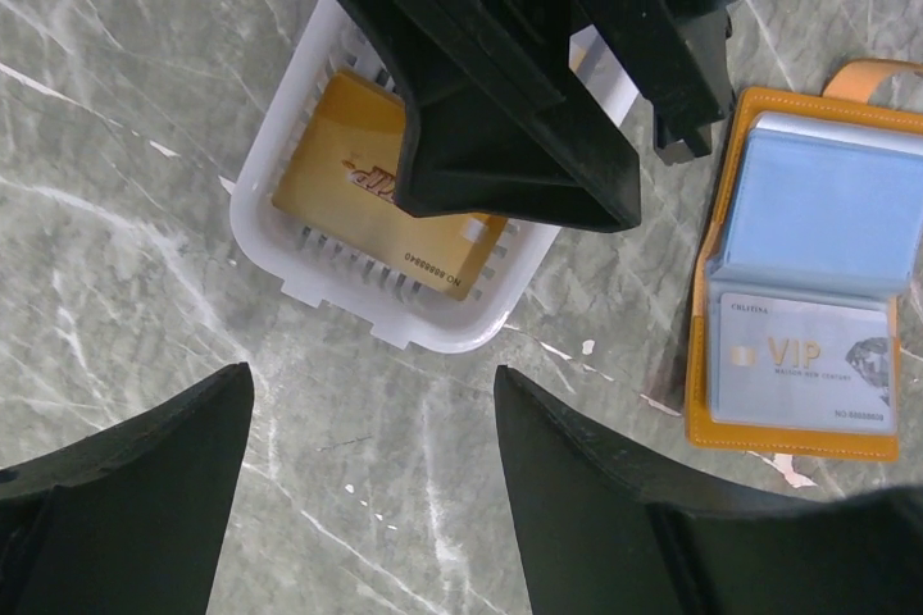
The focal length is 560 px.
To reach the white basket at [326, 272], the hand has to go left.
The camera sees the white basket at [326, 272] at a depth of 201 millimeters.
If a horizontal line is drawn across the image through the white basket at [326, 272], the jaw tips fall below it.
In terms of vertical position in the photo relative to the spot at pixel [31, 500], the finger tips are further up.
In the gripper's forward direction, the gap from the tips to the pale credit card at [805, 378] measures 53 millimeters.
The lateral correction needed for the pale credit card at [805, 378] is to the right.
